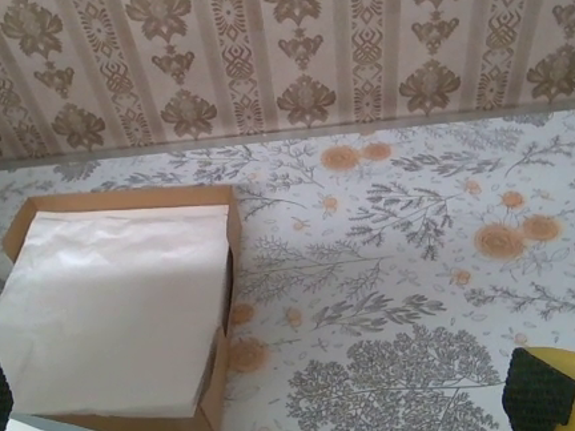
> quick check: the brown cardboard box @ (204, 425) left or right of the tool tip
left
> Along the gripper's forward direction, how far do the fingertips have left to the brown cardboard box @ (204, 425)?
0.182 metres
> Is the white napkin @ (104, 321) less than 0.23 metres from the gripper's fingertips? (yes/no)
no
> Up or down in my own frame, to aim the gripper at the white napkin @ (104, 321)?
down
